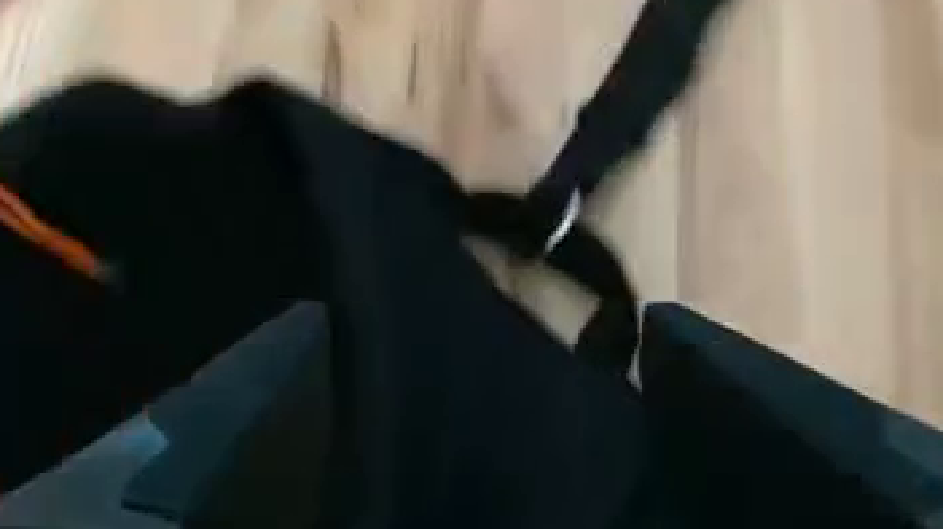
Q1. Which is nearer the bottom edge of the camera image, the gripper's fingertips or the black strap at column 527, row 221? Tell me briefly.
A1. The gripper's fingertips are closer to the bottom edge than the black strap at column 527, row 221.

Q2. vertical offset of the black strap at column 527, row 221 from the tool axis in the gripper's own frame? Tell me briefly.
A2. The gripper should go 0.079 meters down.

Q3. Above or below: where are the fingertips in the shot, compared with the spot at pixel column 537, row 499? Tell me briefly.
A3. In the shot, the fingertips are above the spot at pixel column 537, row 499.

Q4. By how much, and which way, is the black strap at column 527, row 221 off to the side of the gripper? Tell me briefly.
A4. It comes to 0.036 meters to the right.

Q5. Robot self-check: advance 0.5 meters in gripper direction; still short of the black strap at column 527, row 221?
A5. no

